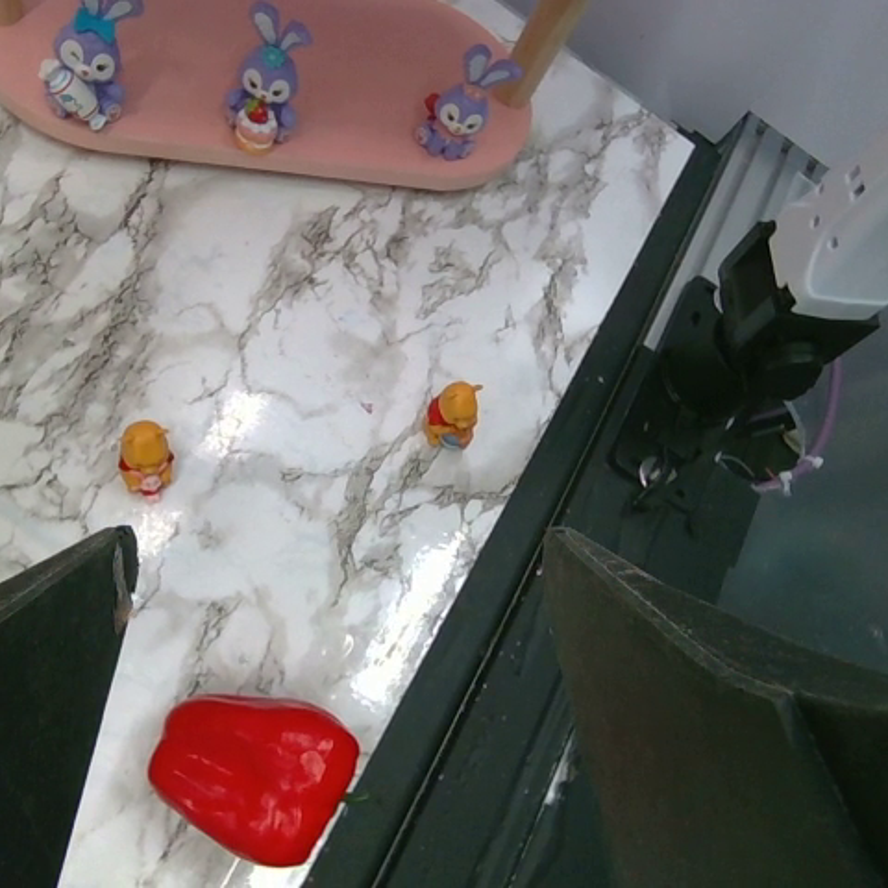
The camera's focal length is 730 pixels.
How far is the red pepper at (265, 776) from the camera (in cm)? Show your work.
Real span ≈ 8.4 cm
Edge pixels: (165, 730), (335, 808)
Span in the image = sqrt((335 - 165)^2 + (808 - 730)^2) = 187 px
Distance = focal length * real span / span in the image = 730 * 8.4 / 187 = 32.8 cm
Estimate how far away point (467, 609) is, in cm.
43.9
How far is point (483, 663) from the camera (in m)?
0.431
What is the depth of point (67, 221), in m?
0.450
